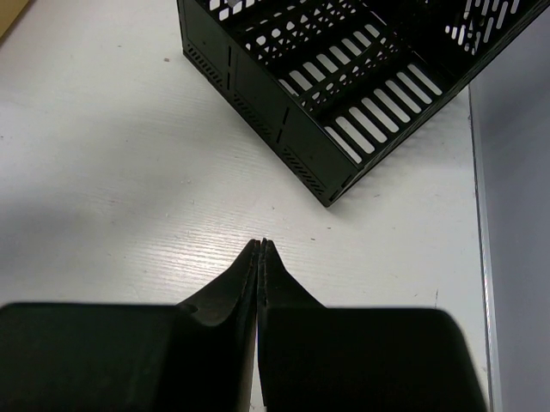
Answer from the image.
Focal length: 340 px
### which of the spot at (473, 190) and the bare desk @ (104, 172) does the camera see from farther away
the spot at (473, 190)

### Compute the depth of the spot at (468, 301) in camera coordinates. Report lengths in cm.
35.0 centimeters

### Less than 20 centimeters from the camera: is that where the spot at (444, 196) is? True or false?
false

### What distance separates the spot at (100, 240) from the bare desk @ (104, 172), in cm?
7.1 centimeters

